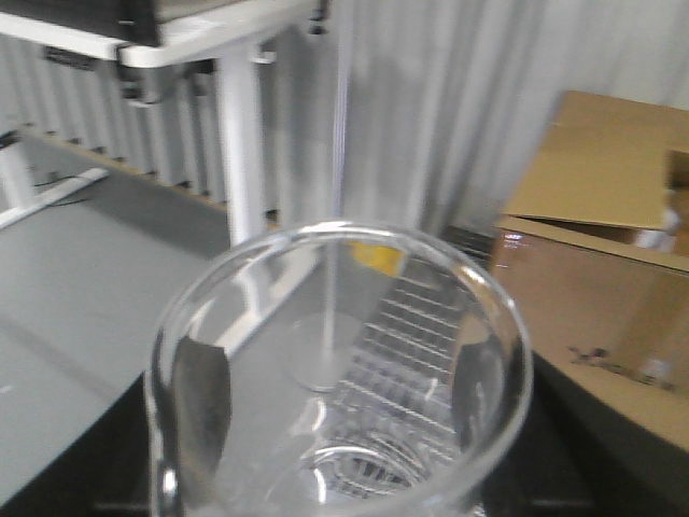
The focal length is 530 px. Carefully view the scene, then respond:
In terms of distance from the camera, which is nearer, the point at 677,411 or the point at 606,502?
the point at 606,502

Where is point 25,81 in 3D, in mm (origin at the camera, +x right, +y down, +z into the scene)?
(-1398, -703, 2354)

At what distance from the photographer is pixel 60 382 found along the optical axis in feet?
4.465

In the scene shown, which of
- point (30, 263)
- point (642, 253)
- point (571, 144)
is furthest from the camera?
point (30, 263)

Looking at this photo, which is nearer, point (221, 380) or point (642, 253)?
point (221, 380)

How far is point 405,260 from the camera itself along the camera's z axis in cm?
12.2

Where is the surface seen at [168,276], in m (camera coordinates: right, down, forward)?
(-0.563, 0.113, 1.713)

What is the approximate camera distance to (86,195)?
6.796ft

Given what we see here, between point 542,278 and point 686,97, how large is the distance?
0.687 meters

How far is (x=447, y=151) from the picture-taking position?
149.7 centimetres

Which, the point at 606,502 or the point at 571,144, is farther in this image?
the point at 571,144

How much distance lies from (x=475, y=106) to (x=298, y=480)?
1391 mm

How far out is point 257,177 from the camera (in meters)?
1.293

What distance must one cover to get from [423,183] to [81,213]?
1282 mm

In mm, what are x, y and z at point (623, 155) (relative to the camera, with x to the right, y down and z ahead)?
(526, -161, 1009)

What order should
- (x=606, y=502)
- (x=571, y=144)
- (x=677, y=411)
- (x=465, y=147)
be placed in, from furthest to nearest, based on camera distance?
1. (x=465, y=147)
2. (x=571, y=144)
3. (x=677, y=411)
4. (x=606, y=502)

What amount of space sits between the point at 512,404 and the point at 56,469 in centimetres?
7.1

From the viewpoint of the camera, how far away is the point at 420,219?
61.96 inches

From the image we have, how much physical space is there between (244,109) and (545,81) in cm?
74.6

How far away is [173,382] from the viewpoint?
9.5 cm

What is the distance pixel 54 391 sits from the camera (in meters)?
1.339

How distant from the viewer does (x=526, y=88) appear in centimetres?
136.4
